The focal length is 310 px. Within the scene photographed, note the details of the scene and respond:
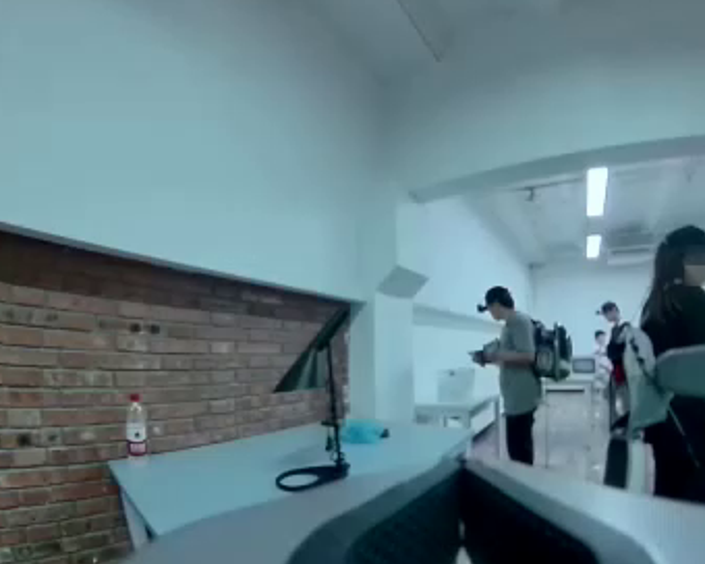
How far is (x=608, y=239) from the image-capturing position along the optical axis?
4154mm

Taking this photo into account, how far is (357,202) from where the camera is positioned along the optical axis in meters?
1.90

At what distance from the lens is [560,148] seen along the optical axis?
1336 mm

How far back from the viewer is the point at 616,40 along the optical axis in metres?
1.16

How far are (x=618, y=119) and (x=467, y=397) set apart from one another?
2017mm

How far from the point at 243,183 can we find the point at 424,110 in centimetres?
134.4

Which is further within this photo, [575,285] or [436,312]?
[575,285]

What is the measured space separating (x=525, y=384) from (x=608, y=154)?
1.46 metres

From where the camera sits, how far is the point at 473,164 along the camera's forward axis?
166.2 centimetres

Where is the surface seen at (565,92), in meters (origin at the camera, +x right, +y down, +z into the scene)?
(1.101, -1.122, 1.351)

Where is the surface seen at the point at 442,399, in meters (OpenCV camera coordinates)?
(0.618, 0.848, 2.080)

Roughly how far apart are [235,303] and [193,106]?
31.41 inches

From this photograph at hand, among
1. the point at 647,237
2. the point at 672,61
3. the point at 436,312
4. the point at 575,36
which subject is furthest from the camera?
the point at 647,237

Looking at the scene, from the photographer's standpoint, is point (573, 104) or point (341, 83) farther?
point (341, 83)

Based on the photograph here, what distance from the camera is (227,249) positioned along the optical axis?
4.092 feet

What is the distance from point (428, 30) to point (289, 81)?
3.437ft

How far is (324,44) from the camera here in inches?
69.08

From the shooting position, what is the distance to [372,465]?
3.026 ft

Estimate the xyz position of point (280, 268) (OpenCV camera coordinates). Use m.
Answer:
(-0.317, -0.061, 1.436)

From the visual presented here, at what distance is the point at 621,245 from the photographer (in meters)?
4.00

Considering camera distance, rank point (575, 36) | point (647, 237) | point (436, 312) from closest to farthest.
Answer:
point (575, 36) → point (436, 312) → point (647, 237)

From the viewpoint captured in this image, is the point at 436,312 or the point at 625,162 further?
the point at 436,312

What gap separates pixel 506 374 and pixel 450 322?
1.30 metres
